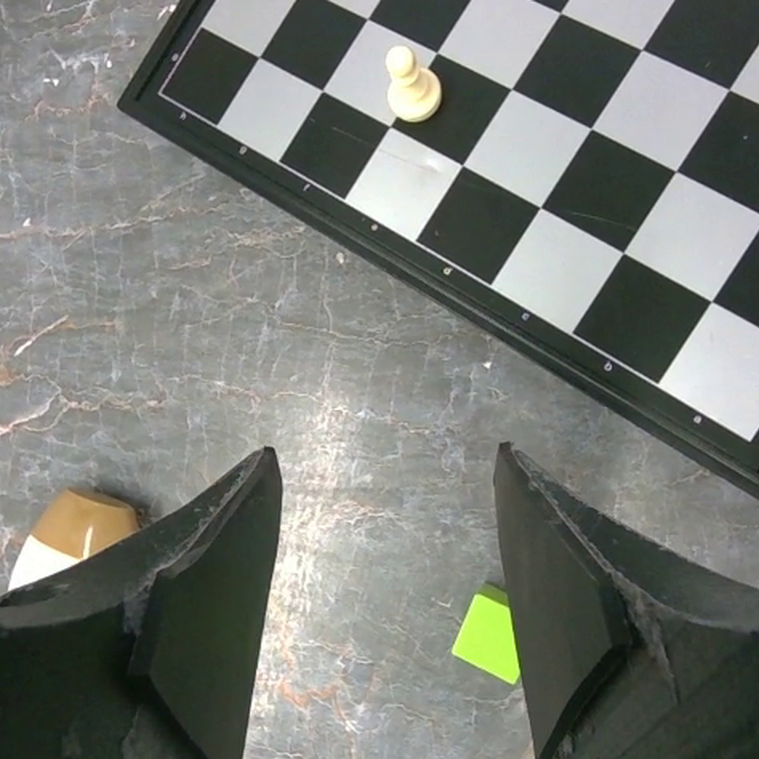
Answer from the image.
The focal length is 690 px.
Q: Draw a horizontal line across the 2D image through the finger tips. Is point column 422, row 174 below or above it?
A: Above
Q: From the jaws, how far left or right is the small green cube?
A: Right: 3.4 centimetres
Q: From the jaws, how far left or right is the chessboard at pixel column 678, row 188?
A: Right: 10.5 centimetres
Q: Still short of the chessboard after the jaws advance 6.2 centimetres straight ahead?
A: Yes
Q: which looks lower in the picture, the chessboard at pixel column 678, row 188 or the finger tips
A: The finger tips
